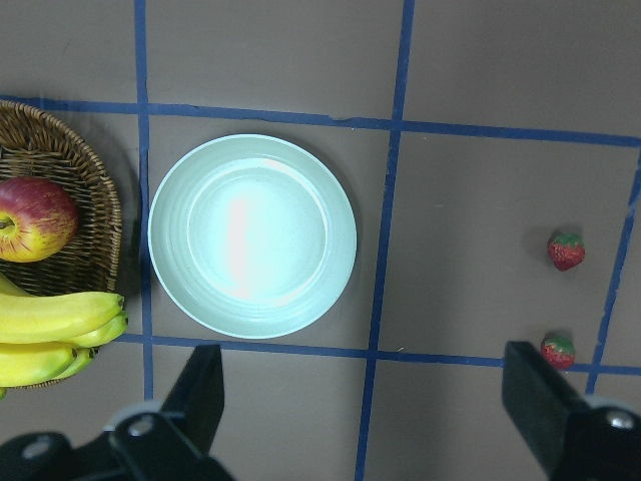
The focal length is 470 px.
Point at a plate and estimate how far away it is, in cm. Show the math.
Pixel: (250, 235)
Endpoints: (148, 236), (357, 236)
Apparent size = 357 − 148 = 209 px
Real size ≈ 19.7 cm
Distance = focal length × real size / apparent size = 470 × 19.7 / 209 = 44.3 cm
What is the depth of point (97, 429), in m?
0.524
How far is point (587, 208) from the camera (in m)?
0.457
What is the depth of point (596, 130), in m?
0.439
